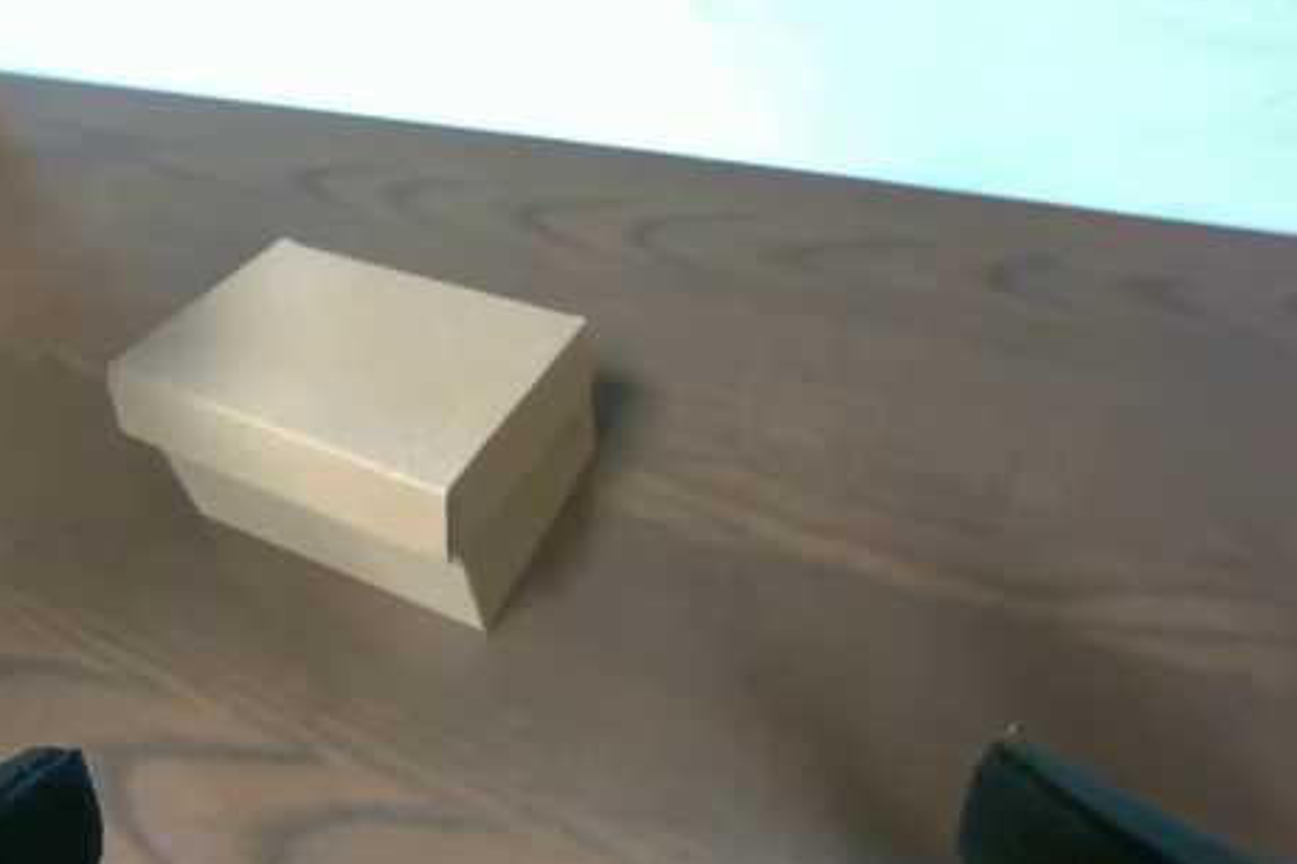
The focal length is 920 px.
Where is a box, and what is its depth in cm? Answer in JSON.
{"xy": [358, 423], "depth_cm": 40.2}
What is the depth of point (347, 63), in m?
0.784
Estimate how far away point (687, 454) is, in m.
0.520
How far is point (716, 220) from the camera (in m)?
0.654
